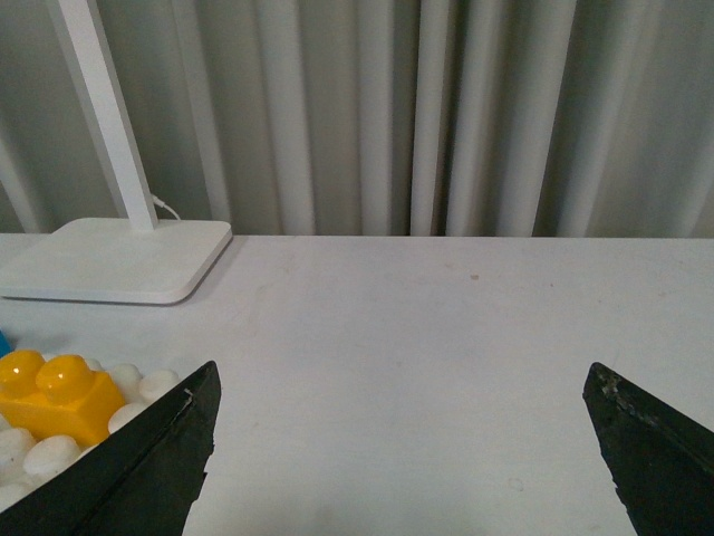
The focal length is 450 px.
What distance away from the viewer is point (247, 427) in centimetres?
29.7

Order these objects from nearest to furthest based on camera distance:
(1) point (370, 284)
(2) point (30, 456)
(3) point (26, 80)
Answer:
(2) point (30, 456)
(1) point (370, 284)
(3) point (26, 80)

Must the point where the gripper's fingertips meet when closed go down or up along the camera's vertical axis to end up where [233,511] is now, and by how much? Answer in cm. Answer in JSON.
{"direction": "down", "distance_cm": 11.2}

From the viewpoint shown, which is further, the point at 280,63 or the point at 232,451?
the point at 280,63

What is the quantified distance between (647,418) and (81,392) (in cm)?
27.1

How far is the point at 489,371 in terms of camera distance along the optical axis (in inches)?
13.30

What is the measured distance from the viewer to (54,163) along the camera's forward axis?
0.574 meters

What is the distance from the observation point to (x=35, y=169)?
576 millimetres

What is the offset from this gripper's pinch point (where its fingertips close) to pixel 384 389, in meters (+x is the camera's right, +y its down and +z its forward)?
(0.012, 0.062, 0.225)

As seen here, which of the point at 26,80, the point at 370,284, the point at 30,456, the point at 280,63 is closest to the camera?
the point at 30,456

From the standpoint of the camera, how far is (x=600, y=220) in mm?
578

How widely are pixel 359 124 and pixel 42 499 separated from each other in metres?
0.516

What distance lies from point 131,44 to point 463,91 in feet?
1.240

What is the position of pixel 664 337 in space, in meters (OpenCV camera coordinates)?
(0.256, 0.054, 0.367)

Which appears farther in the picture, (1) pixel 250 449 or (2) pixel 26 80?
(2) pixel 26 80

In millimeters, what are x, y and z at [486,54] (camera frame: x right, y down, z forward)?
(134, -227, 457)

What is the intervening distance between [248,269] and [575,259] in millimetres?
349

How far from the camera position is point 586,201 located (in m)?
0.534

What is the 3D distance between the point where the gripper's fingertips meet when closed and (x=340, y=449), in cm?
20.3

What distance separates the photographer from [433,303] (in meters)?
0.413

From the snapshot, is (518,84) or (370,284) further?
(518,84)

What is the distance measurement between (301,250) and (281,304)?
102mm

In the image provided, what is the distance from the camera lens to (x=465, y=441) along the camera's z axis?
11.19 inches

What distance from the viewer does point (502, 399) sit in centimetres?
31.4

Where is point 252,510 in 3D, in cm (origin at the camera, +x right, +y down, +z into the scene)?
(-5.9, 13.4, 24.8)

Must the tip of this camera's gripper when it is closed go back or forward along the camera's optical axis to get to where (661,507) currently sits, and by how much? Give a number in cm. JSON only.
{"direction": "back", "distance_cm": 2.2}

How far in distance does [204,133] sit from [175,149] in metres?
0.062
